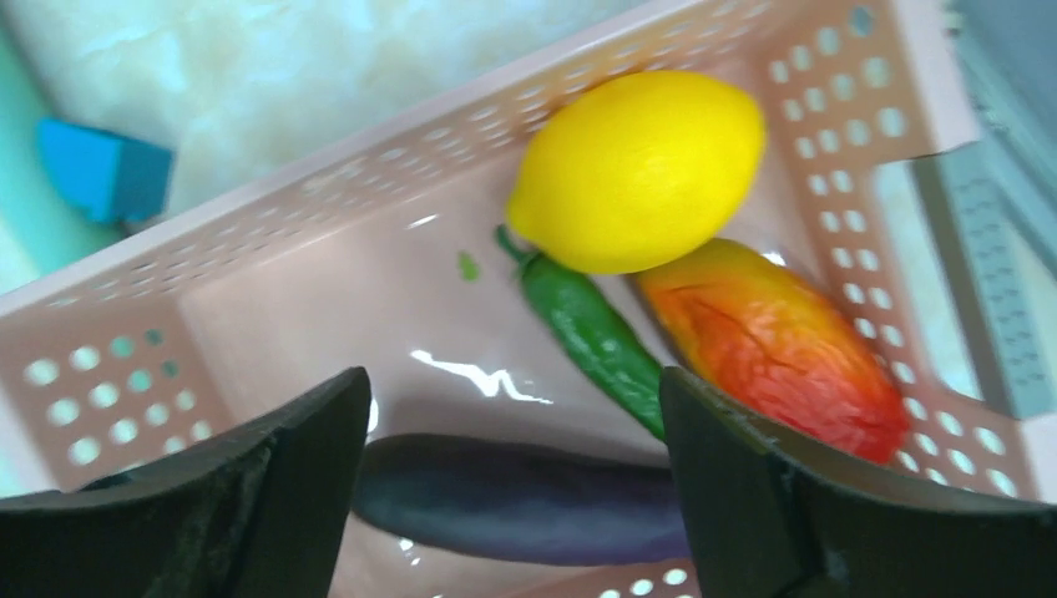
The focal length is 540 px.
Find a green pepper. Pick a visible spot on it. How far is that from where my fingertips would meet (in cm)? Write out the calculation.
Where the fingertips would meet: pixel (514, 377), depth ≈ 14.9 cm
Green pepper: pixel (592, 336), depth ≈ 20.5 cm
Ahead = object depth - fingertip depth = 20.5 - 14.9 = 5.6 cm
Right of the fingertips ≈ 2.8 cm
Down from the fingertips ≈ -0.7 cm
Distance = √(ahead² + right² + down²) = √(5.6² + 2.8² + (-0.7)²) = 6.3 cm
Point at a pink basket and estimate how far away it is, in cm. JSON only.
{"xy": [112, 374], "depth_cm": 19.9}
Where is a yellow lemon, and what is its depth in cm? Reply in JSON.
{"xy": [636, 168], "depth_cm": 16.2}
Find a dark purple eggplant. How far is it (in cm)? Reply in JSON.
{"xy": [524, 498], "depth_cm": 20.3}
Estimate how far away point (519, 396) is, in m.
0.242
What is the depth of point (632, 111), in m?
0.162
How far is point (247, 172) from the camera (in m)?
0.234
